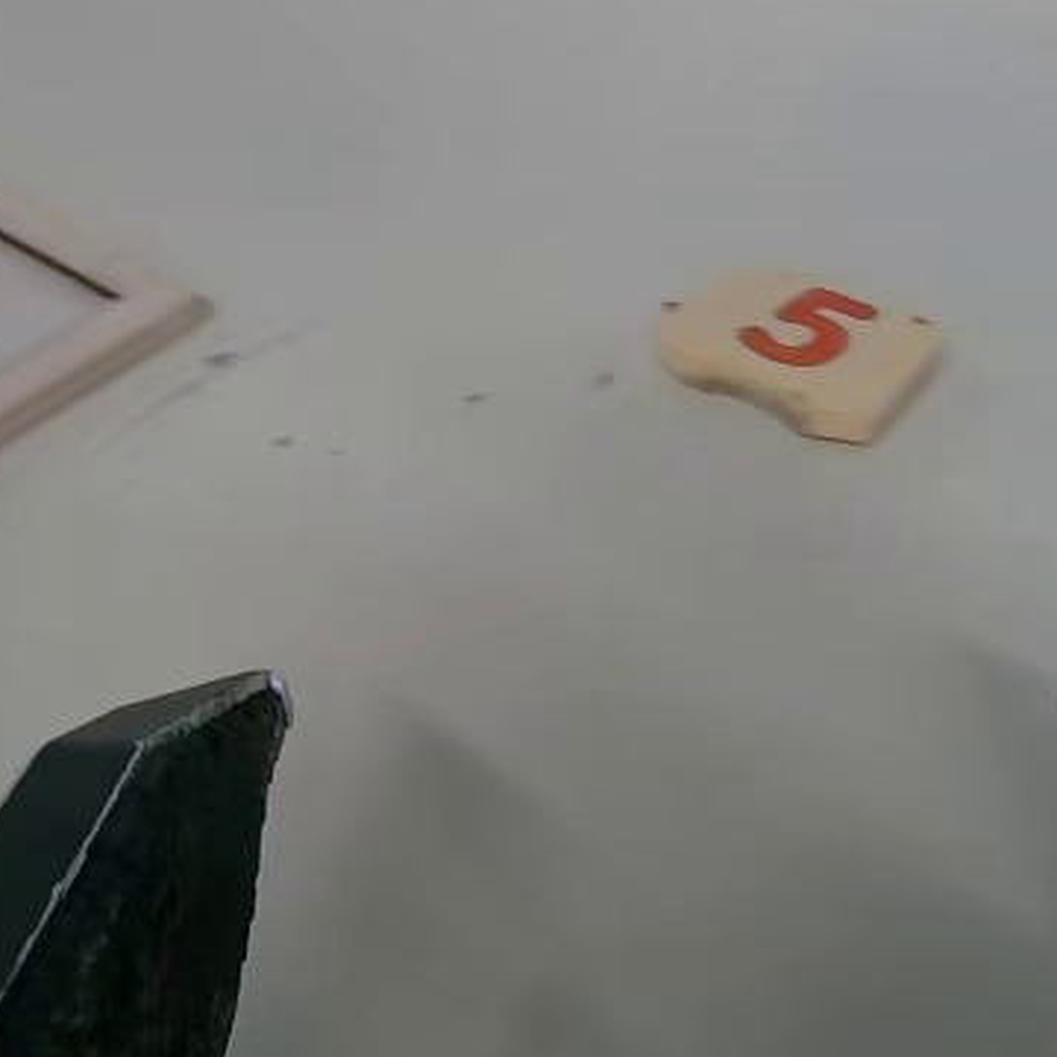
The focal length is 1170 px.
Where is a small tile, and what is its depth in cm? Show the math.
Location: (785, 342)
Opposite edges: (668, 308), (912, 392)
Apparent size = √((912 − 668)² + (392 − 308)²) = 258 px
Actual size ≈ 3.8 cm
Depth = focal length × actual size / apparent size = 1170 × 3.8 / 258 = 17.2 cm
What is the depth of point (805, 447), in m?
0.156
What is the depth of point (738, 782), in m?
0.120
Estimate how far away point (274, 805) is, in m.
0.117
